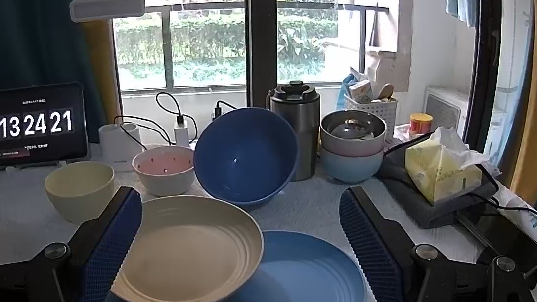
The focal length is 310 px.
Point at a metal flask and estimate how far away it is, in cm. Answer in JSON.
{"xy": [294, 101], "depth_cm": 49.1}
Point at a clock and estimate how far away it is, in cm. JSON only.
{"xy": [36, 125], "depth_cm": 56.7}
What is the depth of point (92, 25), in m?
0.582
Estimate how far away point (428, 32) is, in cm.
207.1
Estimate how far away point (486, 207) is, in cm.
33.8
